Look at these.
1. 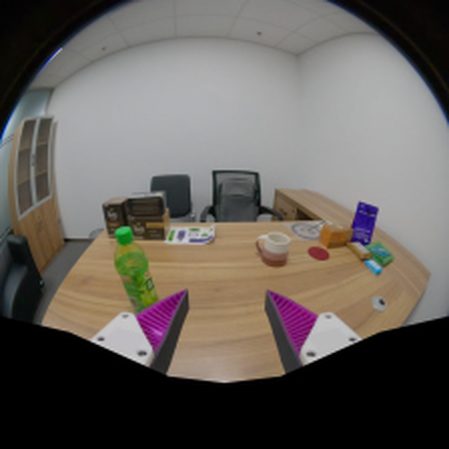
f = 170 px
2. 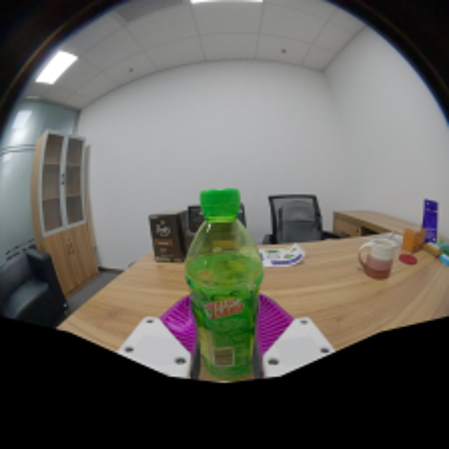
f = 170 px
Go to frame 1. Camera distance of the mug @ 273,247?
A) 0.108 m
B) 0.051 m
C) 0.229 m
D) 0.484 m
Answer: D
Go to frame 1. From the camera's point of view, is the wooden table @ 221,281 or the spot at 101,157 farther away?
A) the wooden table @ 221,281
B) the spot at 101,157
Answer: B
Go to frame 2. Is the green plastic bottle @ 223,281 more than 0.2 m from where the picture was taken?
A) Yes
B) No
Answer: B
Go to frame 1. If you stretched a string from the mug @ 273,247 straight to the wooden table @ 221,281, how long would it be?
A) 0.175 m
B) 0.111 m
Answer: A
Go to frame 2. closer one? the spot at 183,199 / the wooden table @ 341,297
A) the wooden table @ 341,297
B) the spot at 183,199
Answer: A
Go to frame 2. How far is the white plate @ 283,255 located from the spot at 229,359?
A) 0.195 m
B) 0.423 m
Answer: B
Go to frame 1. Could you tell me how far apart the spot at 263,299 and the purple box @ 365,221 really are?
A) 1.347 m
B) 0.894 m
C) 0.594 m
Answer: C
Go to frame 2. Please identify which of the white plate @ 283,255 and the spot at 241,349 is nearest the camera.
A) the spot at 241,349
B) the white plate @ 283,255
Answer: A
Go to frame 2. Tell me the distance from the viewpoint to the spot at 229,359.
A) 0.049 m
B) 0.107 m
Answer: B
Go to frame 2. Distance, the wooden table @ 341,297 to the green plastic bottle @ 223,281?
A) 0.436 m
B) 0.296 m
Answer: B
